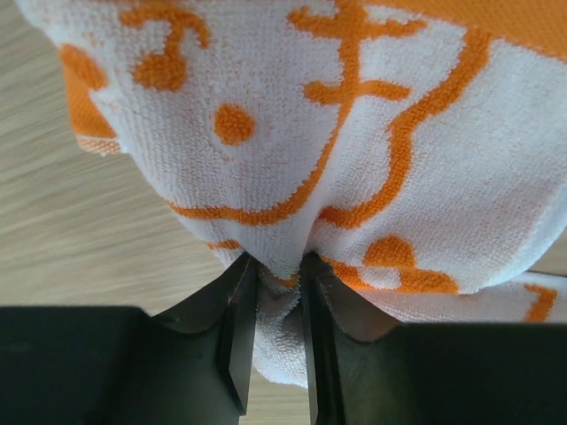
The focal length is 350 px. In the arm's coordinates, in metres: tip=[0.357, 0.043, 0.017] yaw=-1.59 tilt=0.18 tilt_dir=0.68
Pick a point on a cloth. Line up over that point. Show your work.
Cloth: at (384, 136)
Going straight down, the gripper lands at: (278, 253)
Error right in the picture ≈ 0.036 m
Error up in the picture ≈ 0.054 m
Picture right, in the arm's axes = (cos(yaw), sin(yaw)) = (cos(-1.59), sin(-1.59)) = (-0.019, -1.000)
Picture up, in the arm's axes = (-sin(yaw), cos(yaw)) = (1.000, -0.019)
Move = error right × picture right + error up × picture up = 0.036 × (-0.019, -1.000) + 0.054 × (1.000, -0.019) = (0.053, -0.037) m
New position = tip + move = (0.357, 0.043) + (0.053, -0.037) = (0.410, 0.006) m
Length of the move = √(0.053² + (-0.037)²) = 0.065 m
Lined up already (within 0.02 m)? 0.065 ≥ 0.02, so no
